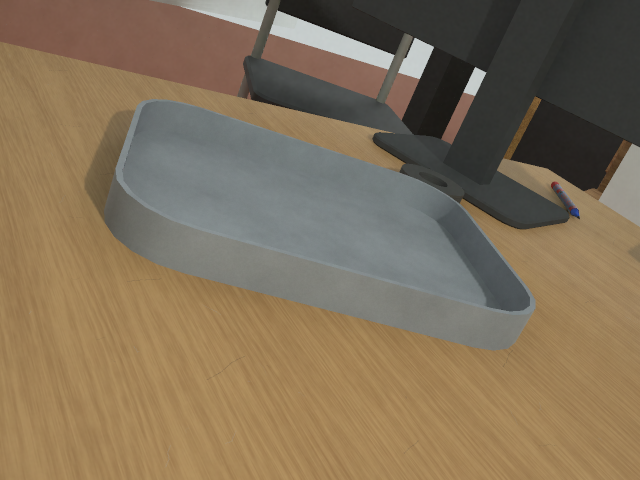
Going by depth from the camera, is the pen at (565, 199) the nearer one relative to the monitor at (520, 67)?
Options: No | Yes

No

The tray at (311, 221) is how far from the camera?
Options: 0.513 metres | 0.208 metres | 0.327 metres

0.513 metres

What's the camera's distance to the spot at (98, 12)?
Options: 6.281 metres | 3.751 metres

3.751 metres

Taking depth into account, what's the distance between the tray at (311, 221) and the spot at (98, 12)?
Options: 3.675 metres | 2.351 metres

3.675 metres

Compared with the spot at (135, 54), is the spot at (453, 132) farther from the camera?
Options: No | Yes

Yes

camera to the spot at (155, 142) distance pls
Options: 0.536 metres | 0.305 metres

0.536 metres

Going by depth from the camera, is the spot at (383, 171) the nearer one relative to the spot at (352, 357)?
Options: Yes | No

No

